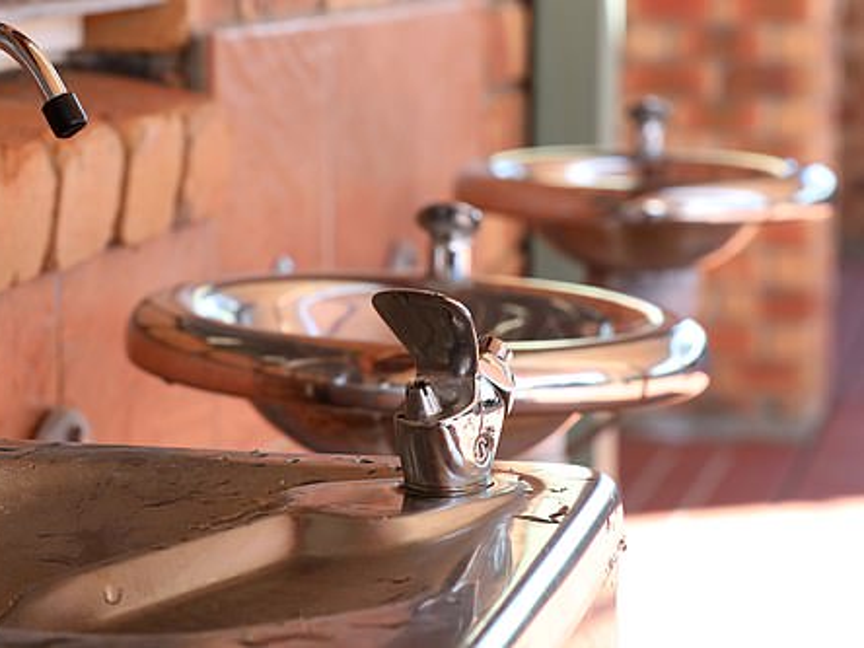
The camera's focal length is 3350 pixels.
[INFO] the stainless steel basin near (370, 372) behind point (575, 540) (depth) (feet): 1.3
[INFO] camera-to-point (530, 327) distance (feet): 8.7
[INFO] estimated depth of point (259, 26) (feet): 9.5
